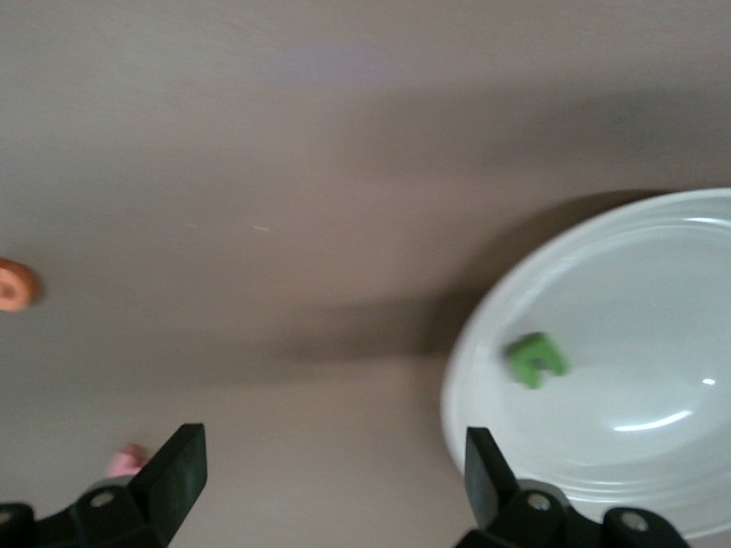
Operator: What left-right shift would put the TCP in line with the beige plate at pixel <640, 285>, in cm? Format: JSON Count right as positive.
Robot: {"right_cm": 13.6}
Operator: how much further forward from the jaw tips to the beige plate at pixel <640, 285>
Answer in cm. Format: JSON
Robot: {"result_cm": 4.2}
